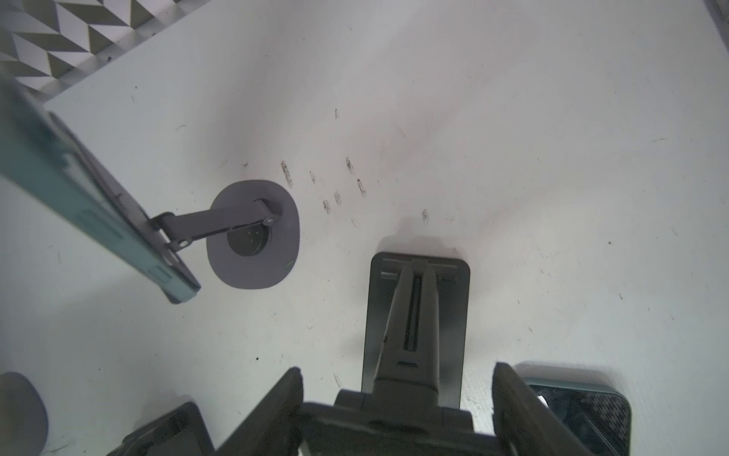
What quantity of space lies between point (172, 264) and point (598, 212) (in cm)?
24.6

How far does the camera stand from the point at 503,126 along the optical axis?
0.597 ft

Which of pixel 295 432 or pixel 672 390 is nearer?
pixel 295 432

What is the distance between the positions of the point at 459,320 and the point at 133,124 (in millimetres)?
314

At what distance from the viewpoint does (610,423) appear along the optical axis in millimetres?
157

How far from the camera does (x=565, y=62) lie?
178mm

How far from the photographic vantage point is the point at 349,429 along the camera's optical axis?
2.87 inches

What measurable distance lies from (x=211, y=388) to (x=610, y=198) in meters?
0.327

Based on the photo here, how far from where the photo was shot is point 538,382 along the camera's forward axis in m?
0.166

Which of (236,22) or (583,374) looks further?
(236,22)

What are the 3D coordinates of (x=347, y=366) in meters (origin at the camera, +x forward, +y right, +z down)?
(0.191, -0.032, 0.089)

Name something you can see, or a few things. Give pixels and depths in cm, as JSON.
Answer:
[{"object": "phone", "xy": [584, 414], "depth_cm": 16.0}]

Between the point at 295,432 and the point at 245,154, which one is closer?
the point at 295,432

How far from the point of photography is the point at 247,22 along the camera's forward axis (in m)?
0.211

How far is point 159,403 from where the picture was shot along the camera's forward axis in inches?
8.28

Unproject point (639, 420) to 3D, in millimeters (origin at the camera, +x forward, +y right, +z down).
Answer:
(164, 163, 110)

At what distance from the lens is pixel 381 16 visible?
0.196 metres

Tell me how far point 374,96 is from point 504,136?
100 mm
